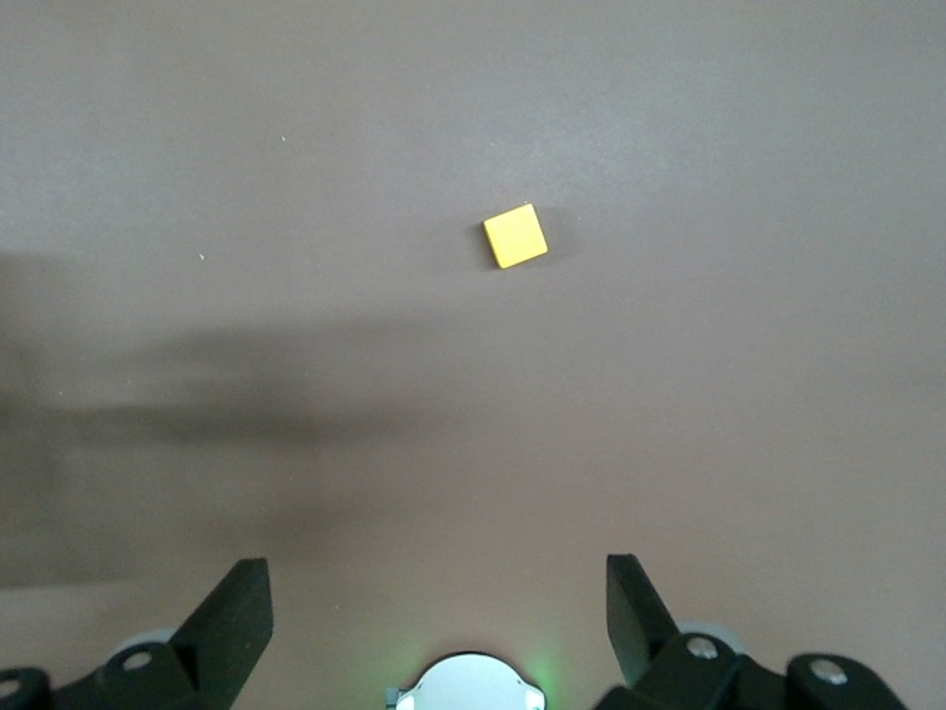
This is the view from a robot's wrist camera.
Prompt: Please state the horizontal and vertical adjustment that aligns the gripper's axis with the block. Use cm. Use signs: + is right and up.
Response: 5.1, 13.3

